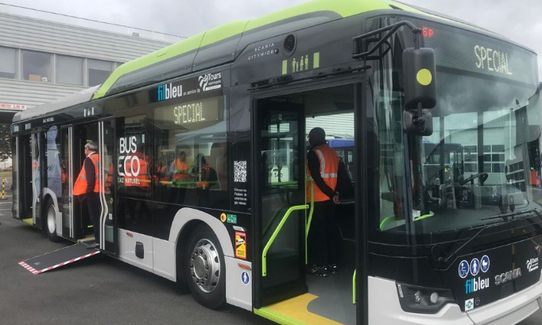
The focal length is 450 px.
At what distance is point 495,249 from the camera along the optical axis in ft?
11.4

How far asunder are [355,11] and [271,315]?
2.74m

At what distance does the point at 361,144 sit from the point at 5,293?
16.9ft

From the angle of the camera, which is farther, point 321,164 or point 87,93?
point 87,93

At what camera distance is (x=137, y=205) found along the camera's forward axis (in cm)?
602

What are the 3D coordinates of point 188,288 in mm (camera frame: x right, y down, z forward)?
(-1021, 1569, 5551)

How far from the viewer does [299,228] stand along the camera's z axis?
15.6 feet

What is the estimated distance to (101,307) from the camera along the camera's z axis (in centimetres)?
523

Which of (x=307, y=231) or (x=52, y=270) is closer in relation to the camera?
(x=307, y=231)

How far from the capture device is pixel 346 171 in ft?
20.8

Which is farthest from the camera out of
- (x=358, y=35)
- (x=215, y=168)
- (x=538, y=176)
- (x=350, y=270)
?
(x=350, y=270)

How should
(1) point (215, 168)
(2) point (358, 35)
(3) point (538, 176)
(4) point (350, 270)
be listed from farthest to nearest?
(4) point (350, 270) > (1) point (215, 168) > (3) point (538, 176) > (2) point (358, 35)

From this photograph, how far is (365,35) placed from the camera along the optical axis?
3.21 meters

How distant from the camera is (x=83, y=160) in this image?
26.1 feet

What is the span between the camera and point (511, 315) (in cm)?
353

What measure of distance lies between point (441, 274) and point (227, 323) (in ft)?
7.92

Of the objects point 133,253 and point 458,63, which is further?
point 133,253

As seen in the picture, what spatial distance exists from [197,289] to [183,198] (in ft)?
3.48

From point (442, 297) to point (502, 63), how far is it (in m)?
2.01

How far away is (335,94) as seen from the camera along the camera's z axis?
4.99 meters

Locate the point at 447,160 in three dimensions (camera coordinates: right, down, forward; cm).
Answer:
(132, -2, 335)

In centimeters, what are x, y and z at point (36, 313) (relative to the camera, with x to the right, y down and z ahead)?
(-265, 171, 506)

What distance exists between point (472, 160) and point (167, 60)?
12.8 ft
